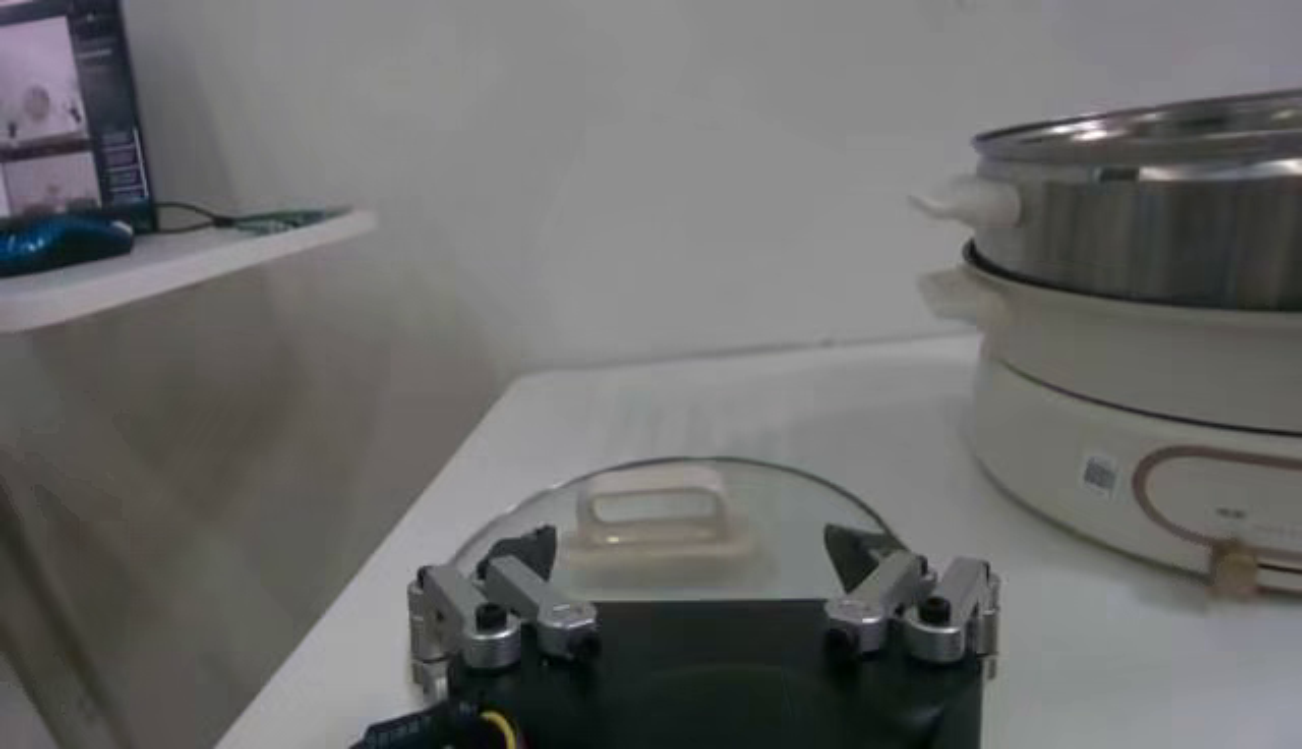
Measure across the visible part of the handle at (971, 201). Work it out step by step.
Actual size: about 6.2 cm
Opposite edges: (910, 201), (1020, 201)
Size in the image = 1020 - 910 = 110 px
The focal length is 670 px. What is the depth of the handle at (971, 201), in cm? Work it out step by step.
Distance from the camera = focal length * actual size / size in the image = 670 * 6.2 / 110 = 37.8 cm
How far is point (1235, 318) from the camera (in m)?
0.282
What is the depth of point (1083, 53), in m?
0.622
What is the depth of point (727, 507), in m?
0.377
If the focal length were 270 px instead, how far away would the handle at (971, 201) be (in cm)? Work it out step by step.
Distance from the camera = focal length * actual size / size in the image = 270 * 6.2 / 110 = 15.2 cm
